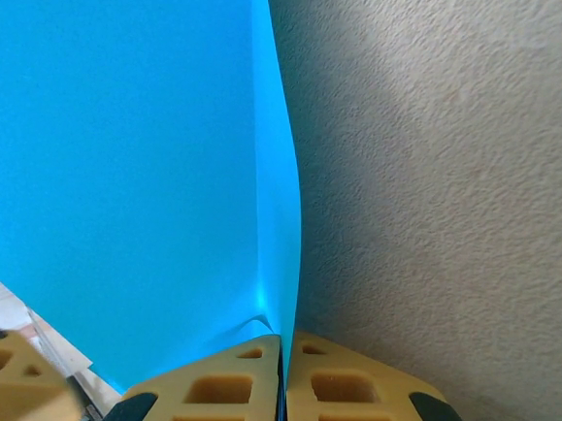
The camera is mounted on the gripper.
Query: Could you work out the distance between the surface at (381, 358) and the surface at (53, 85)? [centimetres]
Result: roughly 9.8 centimeters
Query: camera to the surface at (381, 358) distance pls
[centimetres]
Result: roughly 8.4 centimeters
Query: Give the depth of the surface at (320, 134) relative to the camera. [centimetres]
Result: roughly 7.7 centimeters
